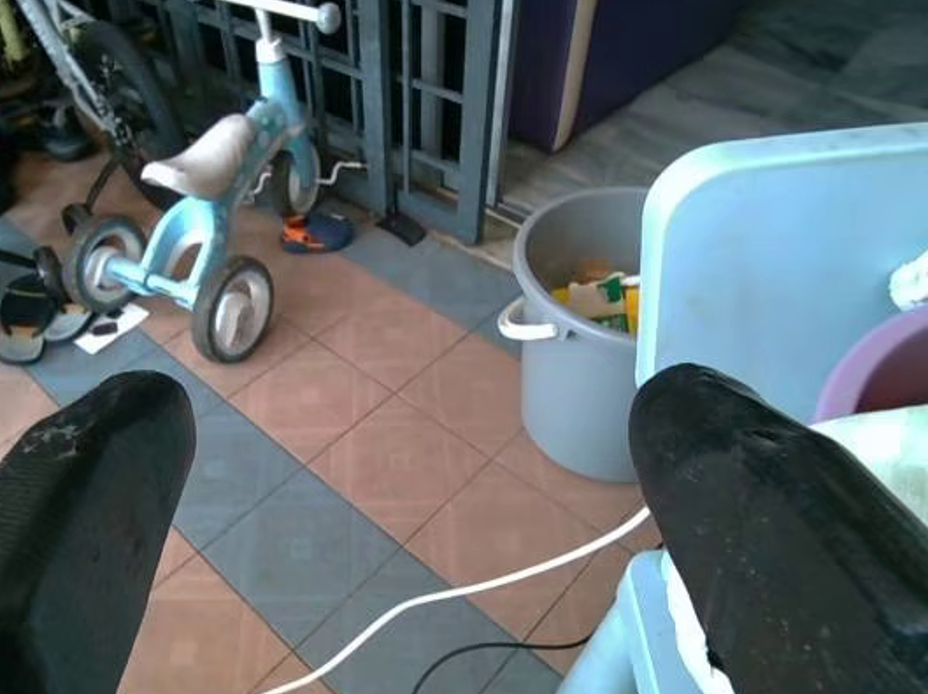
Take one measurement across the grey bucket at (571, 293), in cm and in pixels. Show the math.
Real span ≈ 37.2 cm
Opposite edges: (565, 467), (575, 195)
Span in pixels = √((575 − 565)² + (467 − 195)²) = 272 px
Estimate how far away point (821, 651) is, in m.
0.063
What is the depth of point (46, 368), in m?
1.189
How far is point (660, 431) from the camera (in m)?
0.089
